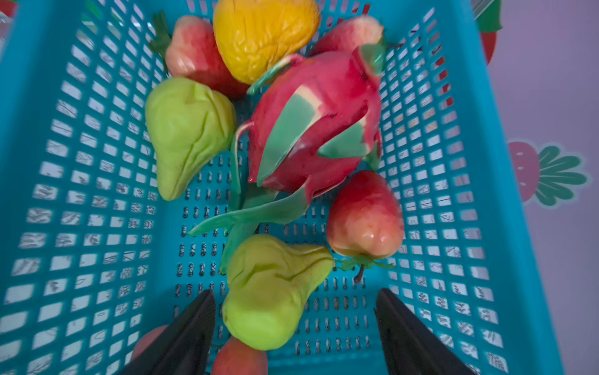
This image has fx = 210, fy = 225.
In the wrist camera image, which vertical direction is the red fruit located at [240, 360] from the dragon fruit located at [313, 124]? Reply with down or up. Down
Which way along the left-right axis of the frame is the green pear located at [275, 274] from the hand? Left
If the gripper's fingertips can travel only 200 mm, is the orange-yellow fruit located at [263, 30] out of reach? No
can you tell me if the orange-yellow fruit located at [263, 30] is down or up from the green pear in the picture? Up
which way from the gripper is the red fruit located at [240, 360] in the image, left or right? Left
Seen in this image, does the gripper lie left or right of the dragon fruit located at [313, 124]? Left
